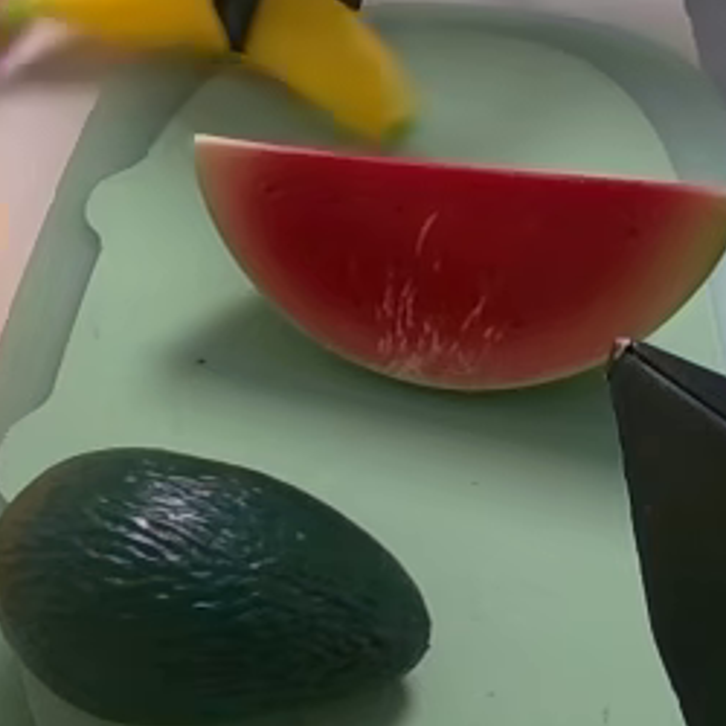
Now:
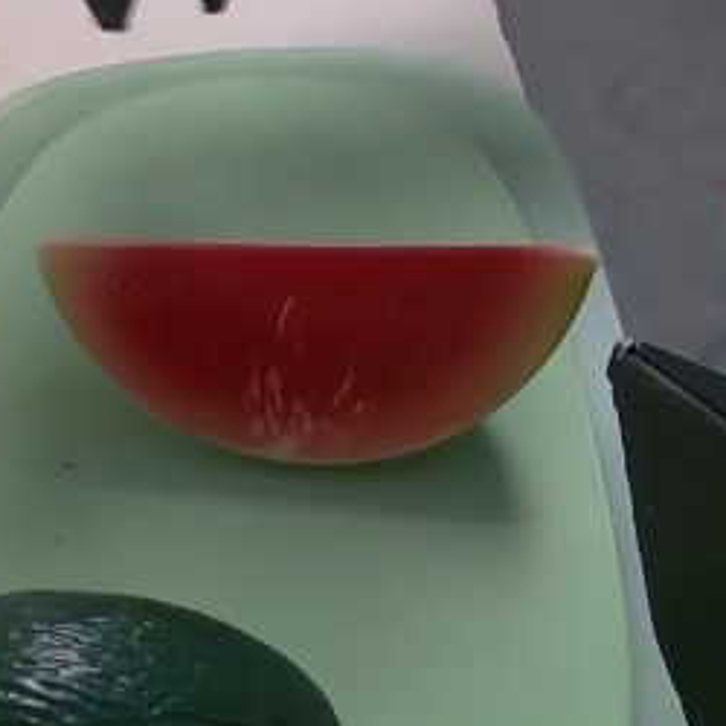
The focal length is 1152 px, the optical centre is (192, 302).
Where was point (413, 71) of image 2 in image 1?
[587, 34]
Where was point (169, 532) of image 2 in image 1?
[288, 435]
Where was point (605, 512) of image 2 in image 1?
hidden
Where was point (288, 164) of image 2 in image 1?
[449, 110]
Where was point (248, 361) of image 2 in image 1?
[383, 271]
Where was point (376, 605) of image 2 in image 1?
[481, 525]
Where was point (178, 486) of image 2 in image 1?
[302, 394]
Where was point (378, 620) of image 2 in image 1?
[482, 539]
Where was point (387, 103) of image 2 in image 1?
[556, 62]
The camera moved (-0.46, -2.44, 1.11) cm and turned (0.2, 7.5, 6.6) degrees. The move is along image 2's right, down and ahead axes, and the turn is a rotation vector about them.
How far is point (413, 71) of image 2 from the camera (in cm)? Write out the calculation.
Match in image 1: (587, 34)
Lens distortion: small
Without the rotation = (587, 34) rotated by (-0.2, -7.5, -6.6) degrees = (393, 13)
Shift in y = 13 − 71 = -58 px
Pixels from centre = 13 − 302 = -289 px
Depth = (focal length × move down − pixels from centre × move ahead) ÷ shift = (1152 × (-2.44) − (-289) × 1.11) ÷ (-58) = (-2810.88 − (-320.79)) ÷ (-58) = -2490.09 ÷ (-58) = 42.9 cm
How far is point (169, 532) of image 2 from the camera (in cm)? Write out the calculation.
Match in image 1: (288, 435)
Lens distortion: small
Without the rotation = (288, 435) rotated by (-0.2, -7.5, -6.6) degrees = (152, 435)
Shift in y = 435 − 532 = -97 px
Pixels from centre = 435 − 302 = 133 px
Depth = (focal length × move down − pixels from centre × move ahead) ÷ shift = (1152 × (-2.44) − 133 × 1.11) ÷ (-97) = (-2810.88 − 147.63) ÷ (-97) = -2958.51 ÷ (-97) = 30.5 cm
